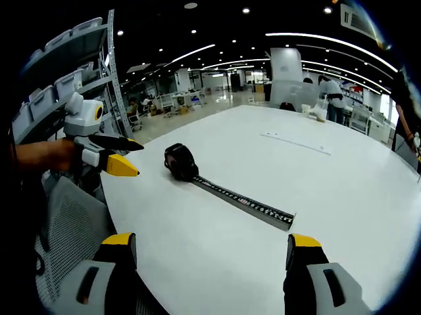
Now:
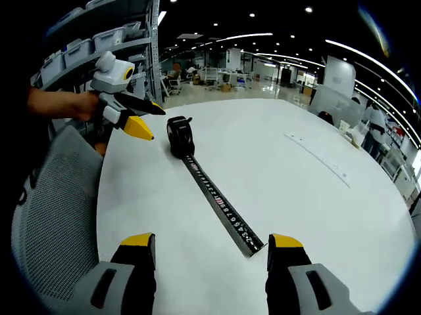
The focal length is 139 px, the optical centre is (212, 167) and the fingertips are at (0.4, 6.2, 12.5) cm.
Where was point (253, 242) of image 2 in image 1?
[285, 217]
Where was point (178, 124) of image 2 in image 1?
[179, 150]
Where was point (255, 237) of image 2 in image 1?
[285, 214]
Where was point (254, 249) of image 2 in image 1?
[289, 222]
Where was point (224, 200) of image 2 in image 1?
[247, 199]
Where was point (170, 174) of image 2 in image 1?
[188, 197]
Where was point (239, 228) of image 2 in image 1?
[270, 213]
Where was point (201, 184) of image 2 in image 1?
[221, 196]
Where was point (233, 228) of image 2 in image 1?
[265, 215]
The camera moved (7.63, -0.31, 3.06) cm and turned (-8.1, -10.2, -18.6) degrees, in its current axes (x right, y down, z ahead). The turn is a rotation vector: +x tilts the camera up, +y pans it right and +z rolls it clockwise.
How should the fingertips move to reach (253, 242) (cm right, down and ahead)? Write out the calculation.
In image 1: (285, 217)
Lens distortion: too large to triangulate
Depth ≈ 16.7 cm
Right of the camera ≈ 5.6 cm
Down from the camera ≈ 10.3 cm
Offset = (right, down, depth) - fingertips = (5.6, 10.3, 16.7) - (0.4, 6.2, 12.5) = (5.2, 4.1, 4.2) cm
If I closed now, would that point be between the fingertips? no
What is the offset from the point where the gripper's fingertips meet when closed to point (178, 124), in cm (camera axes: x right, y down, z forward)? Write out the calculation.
In image 1: (179, 150)
Lens distortion: small
With the camera's turn undone = (179, 150) rotated by (8.1, 10.2, 18.6) degrees = (214, 125)
Shift in x = 214 - 178 = 36 px
Pixels from centre = 214 - 212 = 2 px
Depth = (focal length × move right - pixels from centre × move ahead) / shift = (139 × 7.63 - 2 × 3.06) / 36 = (1060.57 - 6.12) / 36 = 1054.45 / 36 = 29.3 cm
Right of the camera ≈ -7.6 cm
Down from the camera ≈ -9.6 cm
Offset = (right, down, depth) - fingertips = (-7.6, -9.6, 29.3) - (0.4, 6.2, 12.5) = (-8.0, -15.8, 16.8) cm
If I closed now, would that point be between the fingertips? no
